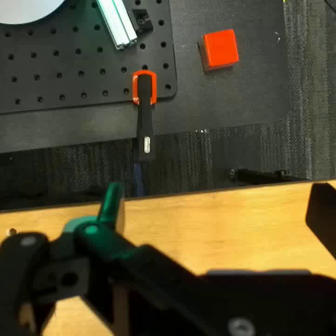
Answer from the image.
At what distance from the camera does the red cube at (221, 48) appear? Report lengths in m. A rough figure will do. Just the number.
0.41
Could you tell me whether the red cube at (221, 48) would fit into a gap 0.03 m wide? Reply YES or NO.
NO.
